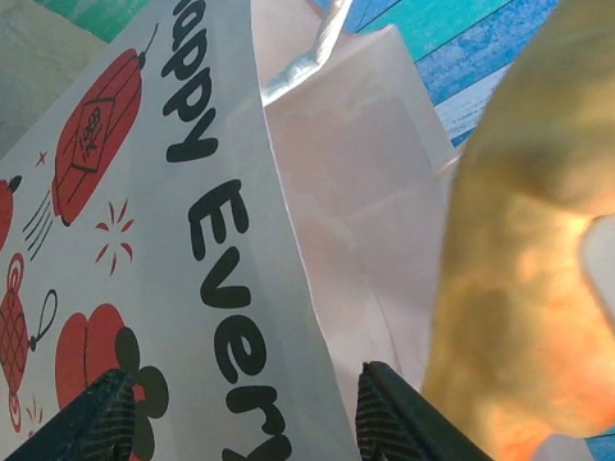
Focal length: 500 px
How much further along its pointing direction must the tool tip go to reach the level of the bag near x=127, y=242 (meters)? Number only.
0.048
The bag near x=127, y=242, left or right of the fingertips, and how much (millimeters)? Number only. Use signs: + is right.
-32
